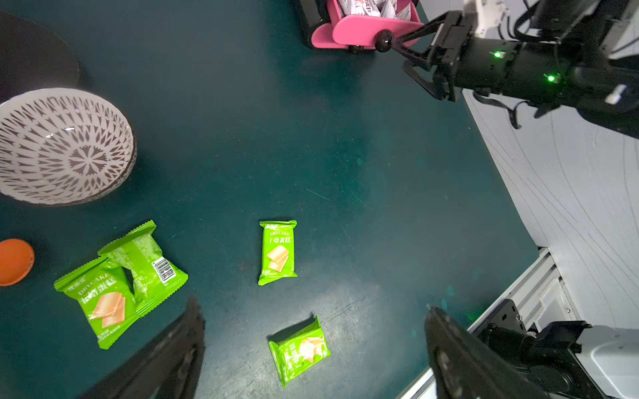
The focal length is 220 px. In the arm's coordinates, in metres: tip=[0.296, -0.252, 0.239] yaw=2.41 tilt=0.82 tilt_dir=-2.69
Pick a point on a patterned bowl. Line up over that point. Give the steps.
Patterned bowl: pixel (67, 140)
Where the gripper would land: (253, 279)
Offset right in the picture ≈ -0.212 m
Offset up in the picture ≈ 0.145 m
Picture right, in the arm's axes = (cos(yaw), sin(yaw)) = (cos(2.41), sin(2.41)) = (-0.744, 0.668)
Picture up, in the arm's axes = (-sin(yaw), cos(yaw)) = (-0.668, -0.744)
Move = offset right × picture right + offset up × picture up = -0.212 × (-0.744, 0.668) + 0.145 × (-0.668, -0.744) = (0.061, -0.249) m
Goal = tip + move = (0.296, -0.252) + (0.061, -0.249) = (0.357, -0.501) m
Length of the move = √(0.061² + (-0.249)²) = 0.256 m
Lined up before the move (within 0.02 m)? 0.256 ≥ 0.02, so no
